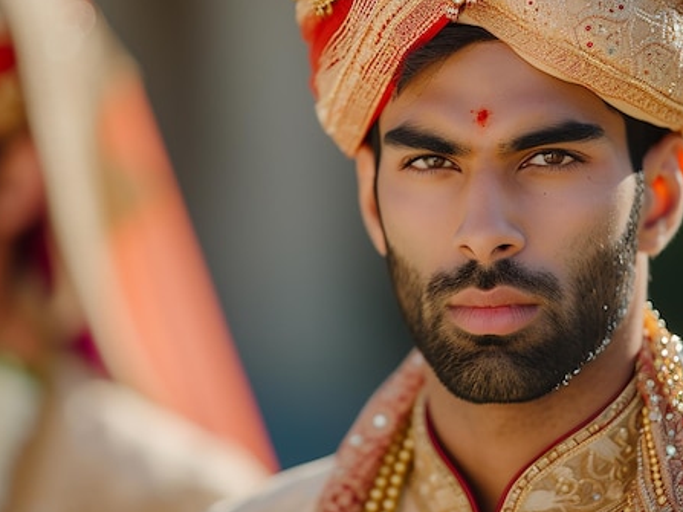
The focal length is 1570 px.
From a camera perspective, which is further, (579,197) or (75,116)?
(75,116)

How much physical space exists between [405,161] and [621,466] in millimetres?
541

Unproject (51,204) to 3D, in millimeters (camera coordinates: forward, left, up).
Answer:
(3885, 717, 128)

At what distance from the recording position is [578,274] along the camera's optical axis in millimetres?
2180

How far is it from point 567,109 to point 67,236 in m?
1.97

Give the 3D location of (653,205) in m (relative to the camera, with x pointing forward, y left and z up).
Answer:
(2.33, -0.46, 0.08)

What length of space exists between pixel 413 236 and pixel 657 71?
415mm

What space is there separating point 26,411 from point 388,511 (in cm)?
142

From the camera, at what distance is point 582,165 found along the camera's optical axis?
86.4 inches

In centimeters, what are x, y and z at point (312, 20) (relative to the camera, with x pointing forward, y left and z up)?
(241, 4, 36)

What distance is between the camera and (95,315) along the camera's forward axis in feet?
12.8

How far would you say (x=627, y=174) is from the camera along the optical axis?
2234 millimetres

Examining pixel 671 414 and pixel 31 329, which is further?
pixel 31 329

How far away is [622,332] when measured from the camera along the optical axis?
2295mm

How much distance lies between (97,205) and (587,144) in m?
2.09

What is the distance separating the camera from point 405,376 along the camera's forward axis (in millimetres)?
2576

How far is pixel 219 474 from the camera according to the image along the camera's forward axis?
12.0 feet

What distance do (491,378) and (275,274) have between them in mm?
5289

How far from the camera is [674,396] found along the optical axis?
2.25m

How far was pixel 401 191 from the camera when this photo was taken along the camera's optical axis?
2.29 m

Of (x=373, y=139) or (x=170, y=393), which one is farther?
(x=170, y=393)
